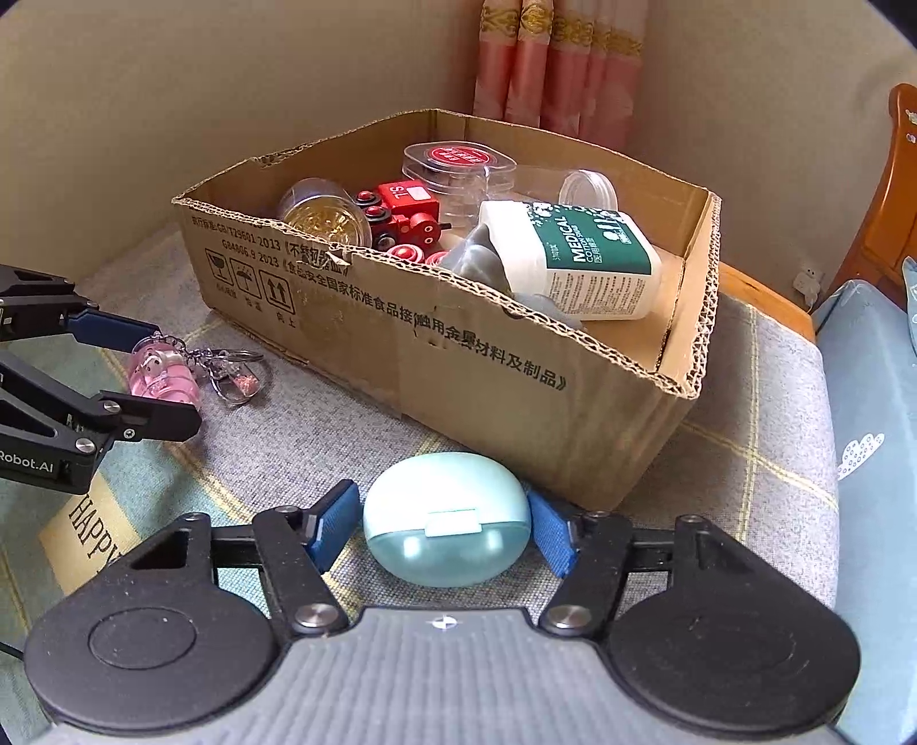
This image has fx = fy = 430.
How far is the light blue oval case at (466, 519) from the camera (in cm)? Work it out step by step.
Physical span ≈ 5.2 cm
Edge pixels: (363, 519), (530, 519)
Span in the image = 530 - 363 = 167 px
Depth = focal length * physical span / span in the image = 430 * 5.2 / 167 = 13.4 cm
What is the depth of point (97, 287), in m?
0.251
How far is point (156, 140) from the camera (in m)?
0.269
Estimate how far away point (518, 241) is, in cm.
17.9
